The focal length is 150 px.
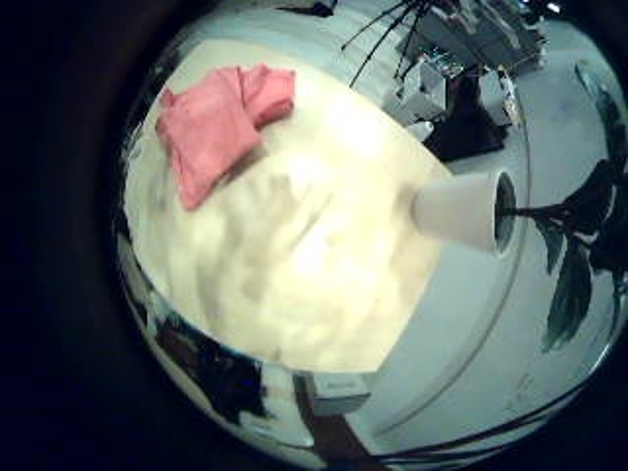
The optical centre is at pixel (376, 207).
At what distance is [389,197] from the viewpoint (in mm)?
359

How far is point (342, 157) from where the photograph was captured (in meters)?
0.30

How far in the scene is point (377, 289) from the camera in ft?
1.16

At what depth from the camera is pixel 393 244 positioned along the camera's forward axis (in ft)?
1.21

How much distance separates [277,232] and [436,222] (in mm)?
333

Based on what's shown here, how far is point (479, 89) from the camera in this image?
26.20 inches

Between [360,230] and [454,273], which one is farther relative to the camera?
[454,273]

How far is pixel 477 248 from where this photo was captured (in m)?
0.26

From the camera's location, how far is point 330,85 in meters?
0.28

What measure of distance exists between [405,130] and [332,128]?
19.9cm

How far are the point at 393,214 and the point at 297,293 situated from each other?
29.0cm

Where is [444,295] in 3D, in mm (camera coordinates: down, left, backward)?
(524, -404, -749)

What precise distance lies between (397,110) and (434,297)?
56.31 inches

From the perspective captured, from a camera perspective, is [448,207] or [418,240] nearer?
[448,207]

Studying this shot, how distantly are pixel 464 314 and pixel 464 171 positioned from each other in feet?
3.40

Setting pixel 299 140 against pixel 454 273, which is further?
pixel 454 273

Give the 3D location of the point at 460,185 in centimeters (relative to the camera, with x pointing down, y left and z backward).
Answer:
(-4.5, -17.0, -27.3)

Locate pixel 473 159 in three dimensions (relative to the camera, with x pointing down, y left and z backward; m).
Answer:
(-0.393, -0.803, -1.046)

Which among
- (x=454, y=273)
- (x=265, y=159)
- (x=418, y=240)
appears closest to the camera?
(x=265, y=159)

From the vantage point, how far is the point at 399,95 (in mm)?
1049

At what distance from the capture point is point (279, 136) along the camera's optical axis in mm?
244

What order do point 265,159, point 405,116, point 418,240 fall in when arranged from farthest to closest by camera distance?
point 405,116 > point 418,240 > point 265,159

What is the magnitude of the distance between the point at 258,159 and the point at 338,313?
386mm
